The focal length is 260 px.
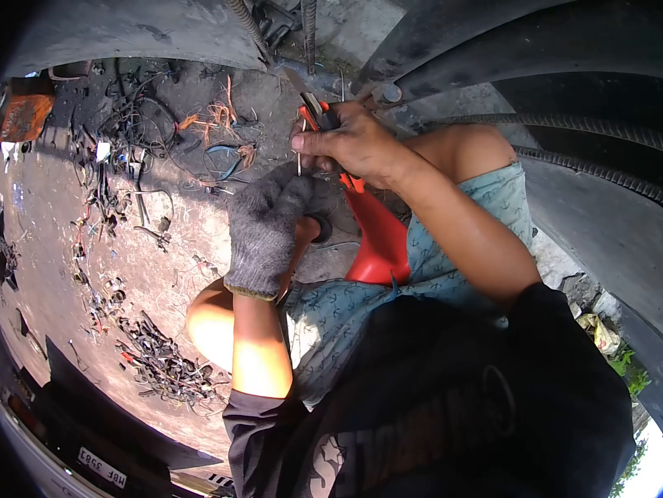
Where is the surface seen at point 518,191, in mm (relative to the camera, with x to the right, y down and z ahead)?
(239, -76, 257)

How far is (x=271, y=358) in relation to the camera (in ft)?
0.88

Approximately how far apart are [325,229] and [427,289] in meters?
0.42

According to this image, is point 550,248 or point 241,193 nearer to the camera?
point 241,193

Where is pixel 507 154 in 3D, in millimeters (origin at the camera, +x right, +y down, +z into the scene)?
(223, -123, 252)

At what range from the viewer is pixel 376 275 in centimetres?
38.9

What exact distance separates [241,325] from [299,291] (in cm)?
14.5

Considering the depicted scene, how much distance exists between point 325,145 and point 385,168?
57 mm

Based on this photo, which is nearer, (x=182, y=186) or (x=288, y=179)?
(x=288, y=179)

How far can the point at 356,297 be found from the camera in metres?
0.38

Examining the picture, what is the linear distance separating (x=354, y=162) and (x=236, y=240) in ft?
0.44

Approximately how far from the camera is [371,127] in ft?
0.66

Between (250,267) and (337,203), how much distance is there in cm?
54.5

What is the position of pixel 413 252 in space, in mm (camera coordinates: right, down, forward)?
(123, 5, 372)

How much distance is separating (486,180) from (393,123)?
0.32m

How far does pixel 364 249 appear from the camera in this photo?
418 mm

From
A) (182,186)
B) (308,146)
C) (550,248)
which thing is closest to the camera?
(308,146)

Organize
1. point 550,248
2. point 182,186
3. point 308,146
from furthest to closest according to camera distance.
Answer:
point 550,248
point 182,186
point 308,146

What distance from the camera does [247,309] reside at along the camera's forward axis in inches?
10.16

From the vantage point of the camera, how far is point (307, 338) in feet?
1.15

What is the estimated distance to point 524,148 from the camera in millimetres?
247

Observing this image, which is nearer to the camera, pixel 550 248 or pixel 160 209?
pixel 160 209

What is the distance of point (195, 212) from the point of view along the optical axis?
0.72 meters
